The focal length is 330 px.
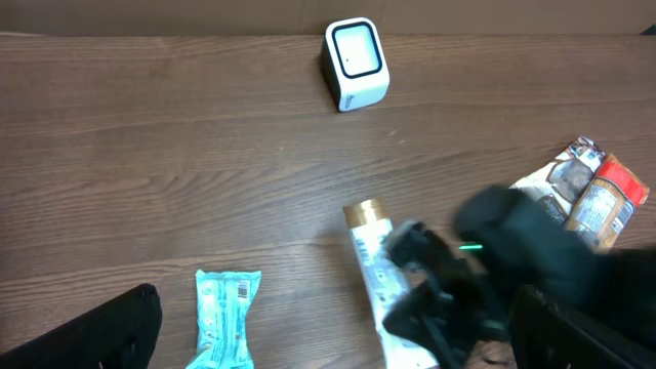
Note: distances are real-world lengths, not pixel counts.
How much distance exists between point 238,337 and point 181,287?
105 mm

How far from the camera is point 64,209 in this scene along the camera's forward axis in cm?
45.7

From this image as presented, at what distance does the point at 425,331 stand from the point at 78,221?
469mm

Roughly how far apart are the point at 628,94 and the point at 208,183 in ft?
2.90

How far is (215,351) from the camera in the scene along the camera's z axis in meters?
0.41

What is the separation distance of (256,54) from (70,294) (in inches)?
17.94

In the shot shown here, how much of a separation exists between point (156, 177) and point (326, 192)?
0.840 ft

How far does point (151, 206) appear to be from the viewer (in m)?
0.48

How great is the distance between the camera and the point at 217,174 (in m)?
0.51

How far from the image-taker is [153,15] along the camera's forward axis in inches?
21.15

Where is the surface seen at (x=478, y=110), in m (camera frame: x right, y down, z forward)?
(0.283, -0.144, 0.633)

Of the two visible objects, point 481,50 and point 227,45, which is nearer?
point 227,45

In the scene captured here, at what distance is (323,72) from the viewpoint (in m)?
0.59

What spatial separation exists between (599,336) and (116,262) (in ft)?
1.71

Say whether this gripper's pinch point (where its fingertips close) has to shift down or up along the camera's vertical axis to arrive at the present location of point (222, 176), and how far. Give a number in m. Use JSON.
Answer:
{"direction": "up", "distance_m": 0.047}

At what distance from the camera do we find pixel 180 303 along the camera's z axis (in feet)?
1.47

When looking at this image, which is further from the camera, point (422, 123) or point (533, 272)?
point (422, 123)

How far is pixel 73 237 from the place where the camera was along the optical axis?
0.45 meters

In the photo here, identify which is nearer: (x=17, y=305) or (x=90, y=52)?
(x=17, y=305)

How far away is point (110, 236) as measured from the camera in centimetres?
45.7

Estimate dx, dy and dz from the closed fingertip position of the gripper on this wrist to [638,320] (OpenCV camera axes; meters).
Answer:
(0.175, 0.042, 0.091)

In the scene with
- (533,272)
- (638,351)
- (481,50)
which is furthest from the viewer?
(481,50)

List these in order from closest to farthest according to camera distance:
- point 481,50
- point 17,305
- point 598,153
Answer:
point 17,305 < point 598,153 < point 481,50

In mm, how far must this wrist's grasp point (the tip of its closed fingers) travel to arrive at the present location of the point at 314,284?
404

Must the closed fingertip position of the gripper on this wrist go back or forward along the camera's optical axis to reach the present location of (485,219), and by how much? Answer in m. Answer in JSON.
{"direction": "forward", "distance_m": 0.149}

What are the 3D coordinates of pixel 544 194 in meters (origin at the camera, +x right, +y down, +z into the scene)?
(0.376, 0.015, 0.577)

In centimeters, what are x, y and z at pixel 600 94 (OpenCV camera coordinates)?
(57.9, -19.4, 70.4)
